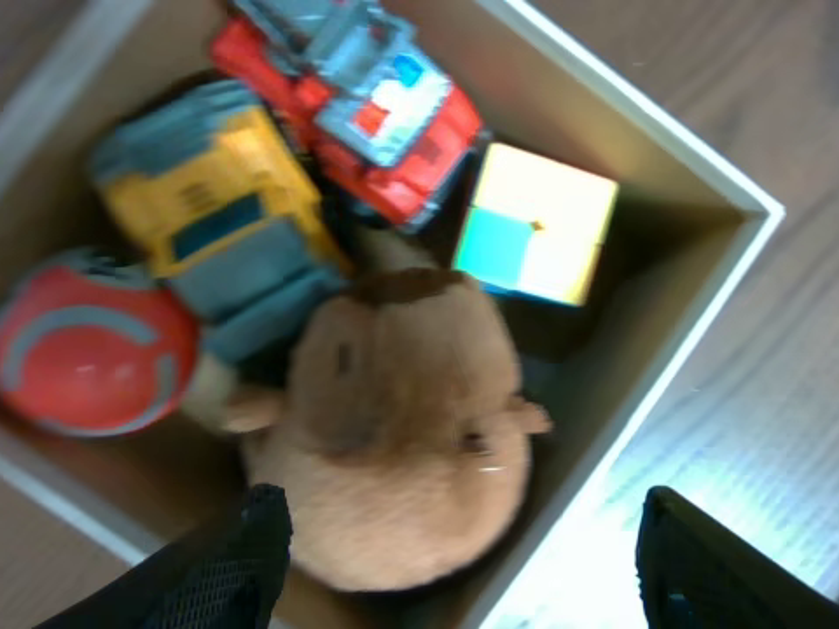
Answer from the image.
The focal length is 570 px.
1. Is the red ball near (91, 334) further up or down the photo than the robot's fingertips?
up
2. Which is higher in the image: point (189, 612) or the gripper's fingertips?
the gripper's fingertips
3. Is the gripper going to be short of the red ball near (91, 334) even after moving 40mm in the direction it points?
yes
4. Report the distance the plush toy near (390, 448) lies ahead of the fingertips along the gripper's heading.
~56mm
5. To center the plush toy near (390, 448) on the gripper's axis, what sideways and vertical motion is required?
left: 17mm; down: 31mm
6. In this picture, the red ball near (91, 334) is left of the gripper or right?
left
